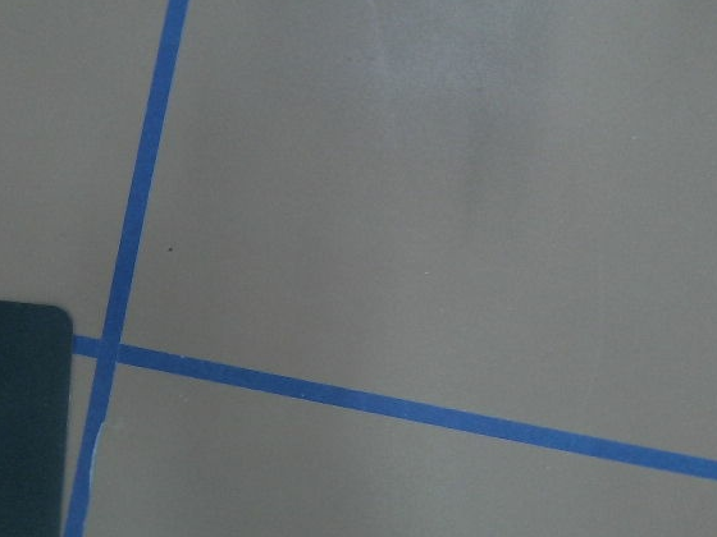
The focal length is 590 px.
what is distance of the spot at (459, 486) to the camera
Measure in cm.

Around 30.4 centimetres.

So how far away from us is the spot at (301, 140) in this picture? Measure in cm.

Its depth is about 29.4 centimetres.

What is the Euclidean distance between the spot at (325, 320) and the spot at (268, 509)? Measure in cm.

Roughly 10.3 centimetres in a straight line.

